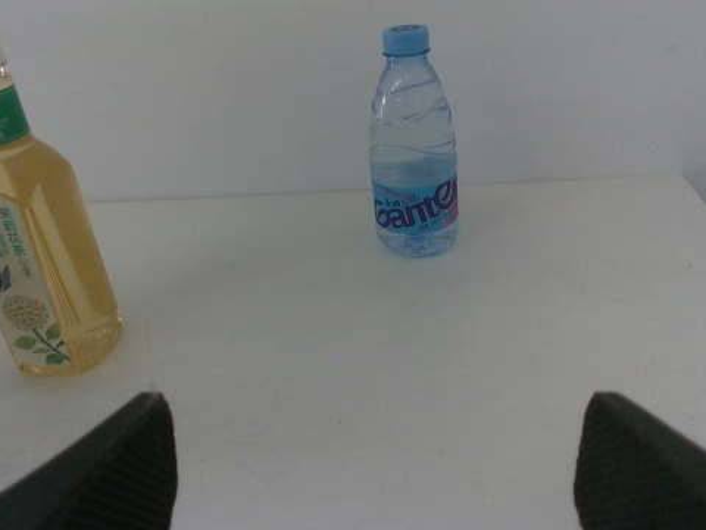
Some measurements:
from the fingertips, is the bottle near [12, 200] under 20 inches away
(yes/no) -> yes
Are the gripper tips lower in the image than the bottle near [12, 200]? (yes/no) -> yes
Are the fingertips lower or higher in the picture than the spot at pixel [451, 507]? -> higher
